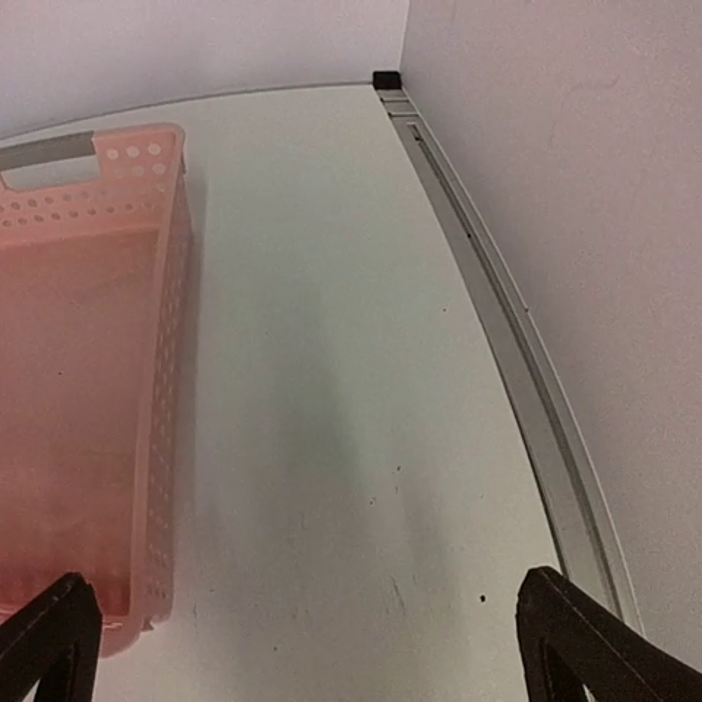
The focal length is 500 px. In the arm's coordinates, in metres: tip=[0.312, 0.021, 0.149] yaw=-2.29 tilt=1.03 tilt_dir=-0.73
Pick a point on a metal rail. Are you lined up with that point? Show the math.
Metal rail: at (512, 338)
Where the gripper would land if lowered vertically: (305, 625)
Offset right in the picture ≈ 0.143 m
Offset up in the picture ≈ 0.175 m
Picture right, in the arm's axes = (cos(yaw), sin(yaw)) = (cos(-2.29), sin(-2.29)) = (-0.659, -0.752)
Picture up, in the arm's axes = (-sin(yaw), cos(yaw)) = (0.752, -0.659)
Move = offset right * picture right + offset up * picture up = 0.143 * (-0.659, -0.752) + 0.175 * (0.752, -0.659) = (0.037, -0.223) m
New position = tip + move = (0.312, 0.021) + (0.037, -0.223) = (0.349, -0.202) m
Distance to move = sqrt(0.037^2 + (-0.223)^2) = 0.226 m
Lined up (within 0.02 m)? 0.226 >= 0.02, so no
